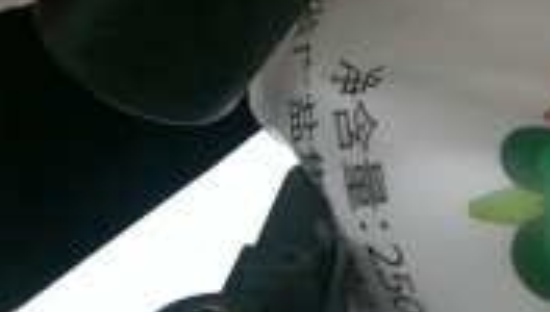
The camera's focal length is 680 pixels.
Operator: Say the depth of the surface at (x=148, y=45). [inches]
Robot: Around 3.8in
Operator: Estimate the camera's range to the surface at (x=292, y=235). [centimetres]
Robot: Around 8.7cm
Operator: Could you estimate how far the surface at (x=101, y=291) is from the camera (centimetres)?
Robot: Around 43.6cm
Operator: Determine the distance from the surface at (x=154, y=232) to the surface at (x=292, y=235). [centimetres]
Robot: Around 41.0cm
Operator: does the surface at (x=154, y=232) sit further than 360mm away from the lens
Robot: Yep
